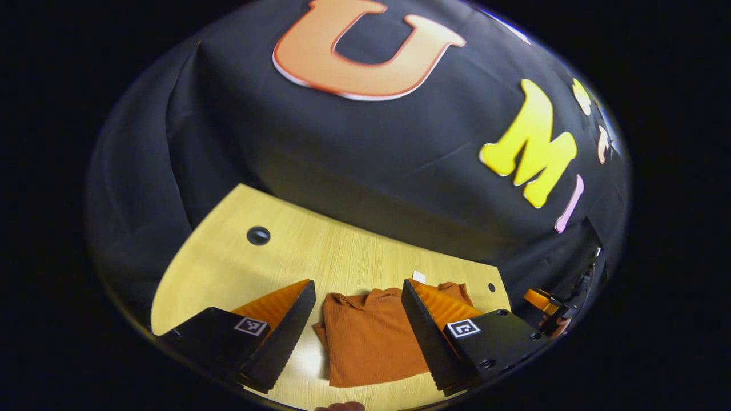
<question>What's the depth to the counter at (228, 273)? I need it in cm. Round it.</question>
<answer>29 centimeters</answer>
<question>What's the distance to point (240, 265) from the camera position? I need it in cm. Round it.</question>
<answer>32 centimeters</answer>
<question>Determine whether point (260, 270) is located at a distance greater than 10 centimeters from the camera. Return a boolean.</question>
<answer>true</answer>
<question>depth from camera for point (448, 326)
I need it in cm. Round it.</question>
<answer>6 centimeters</answer>
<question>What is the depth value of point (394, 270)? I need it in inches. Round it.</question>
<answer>19 inches</answer>
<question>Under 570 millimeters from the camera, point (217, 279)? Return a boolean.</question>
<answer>true</answer>
